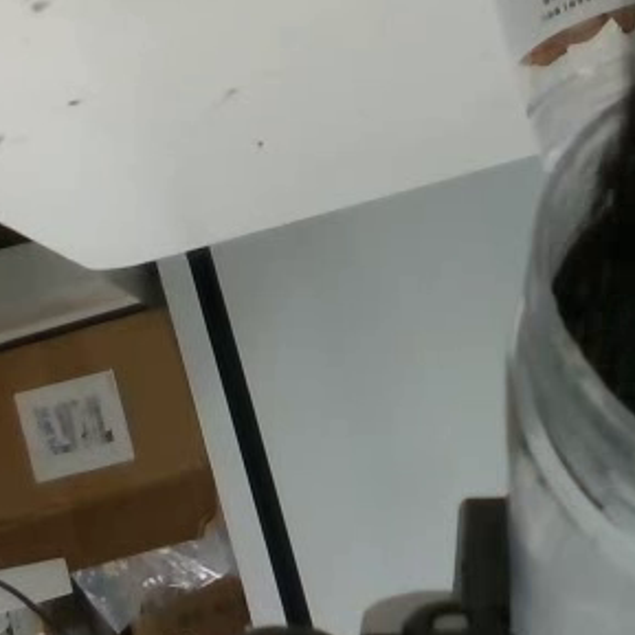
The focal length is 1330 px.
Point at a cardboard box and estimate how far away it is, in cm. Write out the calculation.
Position in the image: (80, 422)
Endpoints: (53, 338), (112, 558)
Size in pixels = √((112 - 53)² + (558 - 338)²) = 228 px
True size ≈ 23.0 cm
Depth = focal length · true size / size in pixels = 1330 · 23.0 / 228 = 134.2 cm
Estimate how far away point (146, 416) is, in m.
1.33
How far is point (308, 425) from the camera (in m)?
1.05
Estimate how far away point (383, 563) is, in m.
1.06
